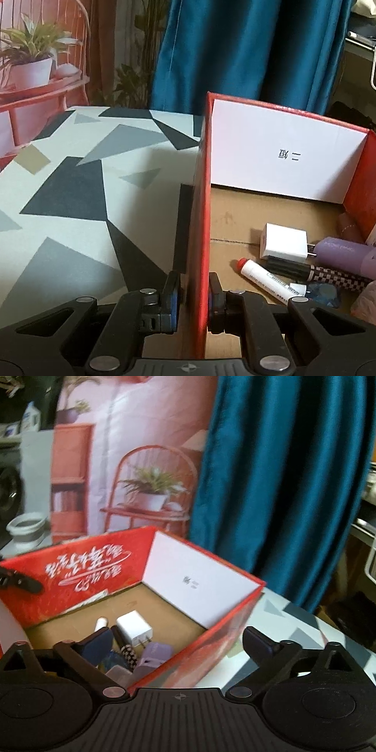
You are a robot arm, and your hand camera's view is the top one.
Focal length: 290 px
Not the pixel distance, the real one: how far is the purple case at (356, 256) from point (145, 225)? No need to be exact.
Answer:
9 in
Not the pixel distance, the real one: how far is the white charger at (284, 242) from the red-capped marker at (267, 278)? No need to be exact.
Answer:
2 in
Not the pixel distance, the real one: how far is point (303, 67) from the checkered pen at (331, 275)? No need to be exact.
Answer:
19 in
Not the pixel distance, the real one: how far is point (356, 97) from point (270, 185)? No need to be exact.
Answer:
43 in
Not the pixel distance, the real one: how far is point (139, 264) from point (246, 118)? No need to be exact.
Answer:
8 in
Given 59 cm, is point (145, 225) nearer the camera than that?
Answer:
yes
